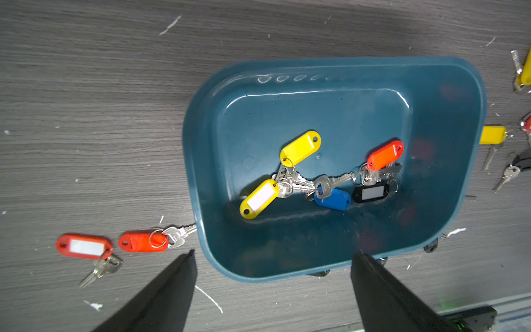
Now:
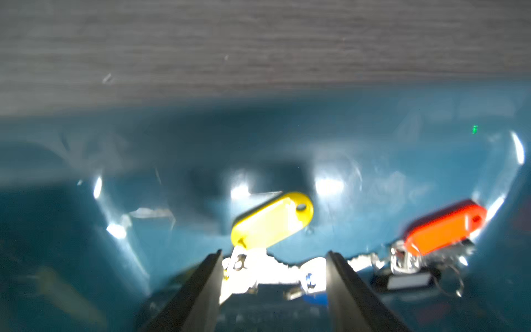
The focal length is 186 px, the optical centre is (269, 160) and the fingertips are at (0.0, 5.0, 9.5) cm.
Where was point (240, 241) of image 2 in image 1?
[284, 159]
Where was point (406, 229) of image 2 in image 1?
[366, 156]
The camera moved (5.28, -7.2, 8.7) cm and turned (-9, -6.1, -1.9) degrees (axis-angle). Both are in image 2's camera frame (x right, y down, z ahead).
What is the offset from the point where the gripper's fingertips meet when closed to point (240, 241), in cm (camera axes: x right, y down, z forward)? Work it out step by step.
Match in image 1: (284, 159)
Lens distortion: small
Corrected for the turn = (284, 159) rotated by (9, 6.1, 1.9) degrees = (305, 130)
Parallax in y = 130 − 241 = -111 px
Pixels from centre = 130 − 160 = -30 px
Depth = (focal length × move down − pixels from centre × move ahead) / parallax = (186 × (-7.2) − (-30) × 8.7) / (-111) = (-1339.2 − (-261)) / (-111) = -1078.2 / (-111) = 9.7 cm
Right of the camera ≈ -1.5 cm
Down from the camera ≈ 4.0 cm
Offset = (right, down, depth) − fingertips = (-1.5, 4.0, 9.7) − (0.0, 5.0, 9.5) = (-1.5, -1.0, 0.2) cm
Would closing now pinch that exact spot? maybe
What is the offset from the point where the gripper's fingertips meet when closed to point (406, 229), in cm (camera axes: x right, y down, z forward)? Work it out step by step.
Match in image 1: (366, 156)
Lens distortion: small
Corrected for the turn = (366, 156) rotated by (9, 6.1, 1.9) degrees = (395, 129)
Parallax in y = 129 − 229 = -100 px
Pixels from centre = 129 − 160 = -31 px
Depth = (focal length × move down − pixels from centre × move ahead) / parallax = (186 × (-7.2) − (-31) × 8.7) / (-100) = (-1339.2 − (-269.7)) / (-100) = -1069.5 / (-100) = 10.7 cm
Right of the camera ≈ 7.9 cm
Down from the camera ≈ 3.7 cm
Offset = (right, down, depth) − fingertips = (7.9, 3.7, 10.7) − (0.0, 5.0, 9.5) = (7.9, -1.3, 1.2) cm
Would closing now pinch that exact spot? no
